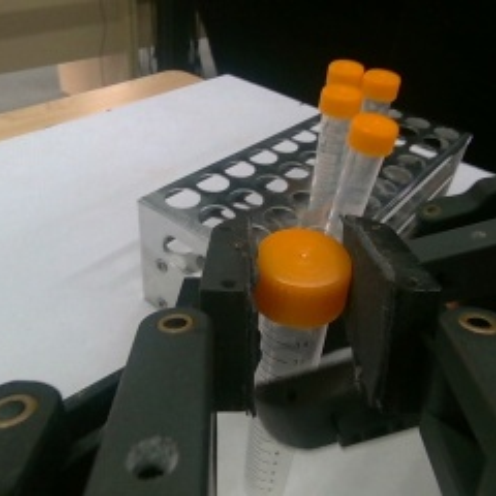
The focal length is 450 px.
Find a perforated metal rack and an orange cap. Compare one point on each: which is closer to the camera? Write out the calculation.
Perforated metal rack: pixel (253, 184), depth ≈ 25.2 cm
Orange cap: pixel (304, 265), depth ≈ 9.3 cm
Depths: 9.3 < 25.2
Answer: orange cap
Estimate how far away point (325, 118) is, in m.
0.23
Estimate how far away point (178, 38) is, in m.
1.44
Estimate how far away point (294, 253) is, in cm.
9.6
